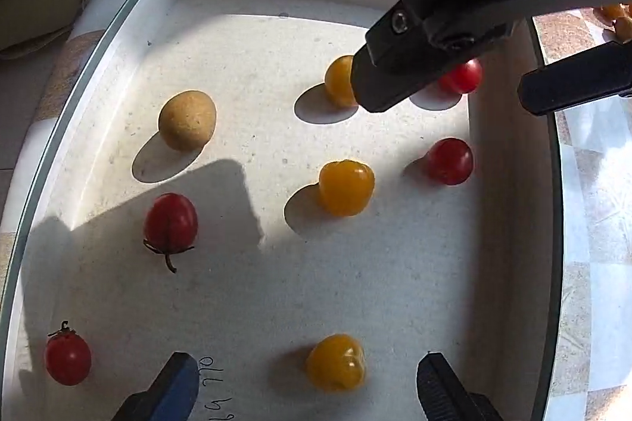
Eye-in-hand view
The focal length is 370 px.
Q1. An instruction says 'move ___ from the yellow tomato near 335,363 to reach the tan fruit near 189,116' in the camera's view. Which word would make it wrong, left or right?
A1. right

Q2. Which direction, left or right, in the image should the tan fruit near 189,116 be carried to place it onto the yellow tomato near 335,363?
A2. right

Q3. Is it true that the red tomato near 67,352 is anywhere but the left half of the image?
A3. no

